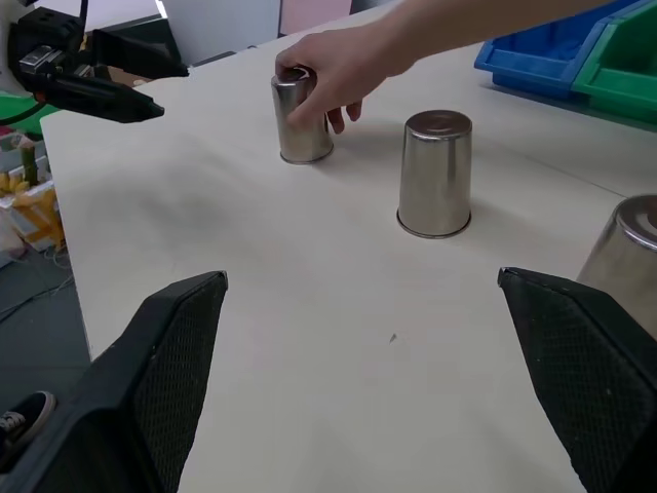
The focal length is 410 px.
> What's the z-distance of the spot at pixel (586, 57) from the camera? Report lengths in cm.
39.7
> What is the depth value of the spot at pixel (578, 439)? Report lengths in cm.
7.1
> Checking: how far is the spot at pixel (183, 434) from my camera right now? Report lengths in cm.
7.1
> Can you see whether the spot at pixel (218, 254) or the spot at pixel (372, 182) is farther from the camera?
spot at pixel (372, 182)
